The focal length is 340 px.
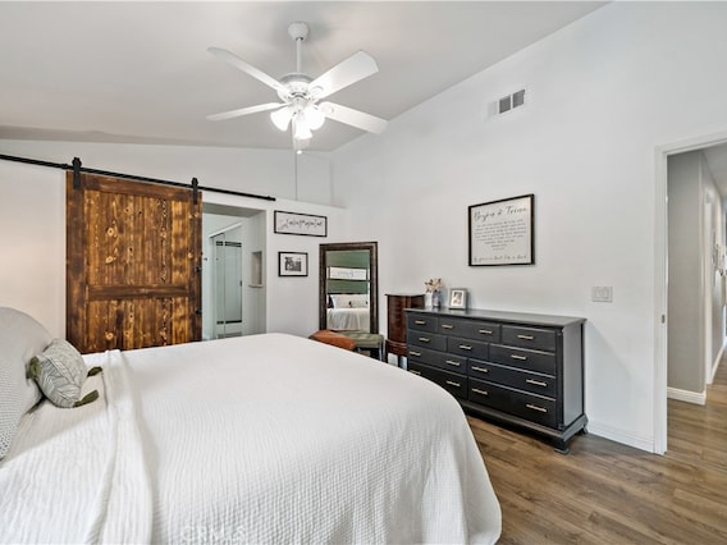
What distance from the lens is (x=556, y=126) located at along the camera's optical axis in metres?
2.90

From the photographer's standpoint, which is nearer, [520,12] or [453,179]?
[520,12]

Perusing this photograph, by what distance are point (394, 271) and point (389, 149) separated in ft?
5.12

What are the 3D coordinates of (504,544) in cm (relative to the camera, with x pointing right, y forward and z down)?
(64, 158, 123)

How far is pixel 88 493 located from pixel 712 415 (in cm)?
430

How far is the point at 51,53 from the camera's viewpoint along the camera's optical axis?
2.20 meters

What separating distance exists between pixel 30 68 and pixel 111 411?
8.77ft

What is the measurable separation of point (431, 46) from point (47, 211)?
3628 millimetres

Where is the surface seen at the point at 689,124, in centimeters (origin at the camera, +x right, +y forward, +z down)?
(211, 232, -96)

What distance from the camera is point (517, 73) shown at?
3.13m

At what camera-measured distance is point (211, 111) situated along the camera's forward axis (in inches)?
131

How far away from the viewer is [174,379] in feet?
5.07

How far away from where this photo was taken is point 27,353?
126cm

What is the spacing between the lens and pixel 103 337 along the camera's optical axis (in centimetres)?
316

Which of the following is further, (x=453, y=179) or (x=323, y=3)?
(x=453, y=179)

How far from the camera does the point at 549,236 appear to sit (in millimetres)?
2954

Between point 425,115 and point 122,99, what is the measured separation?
2989 mm

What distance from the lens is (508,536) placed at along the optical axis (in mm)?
1631

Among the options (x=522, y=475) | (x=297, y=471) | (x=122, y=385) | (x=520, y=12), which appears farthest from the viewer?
(x=520, y=12)

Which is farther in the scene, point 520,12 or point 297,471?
point 520,12

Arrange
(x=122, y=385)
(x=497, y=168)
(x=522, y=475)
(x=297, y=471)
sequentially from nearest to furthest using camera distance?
(x=297, y=471) < (x=122, y=385) < (x=522, y=475) < (x=497, y=168)

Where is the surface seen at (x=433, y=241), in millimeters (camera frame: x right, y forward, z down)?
(772, 3860, -350)

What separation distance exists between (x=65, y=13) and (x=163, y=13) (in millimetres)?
527
